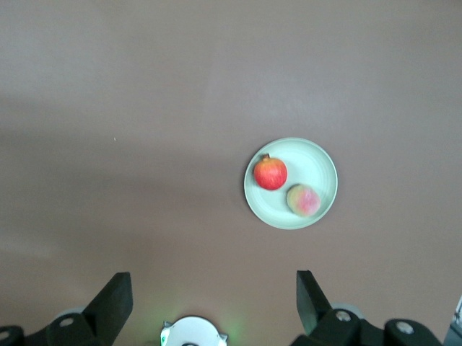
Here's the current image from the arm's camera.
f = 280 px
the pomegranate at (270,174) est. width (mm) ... 75
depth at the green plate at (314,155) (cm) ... 67.5
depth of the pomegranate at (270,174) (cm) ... 61.9
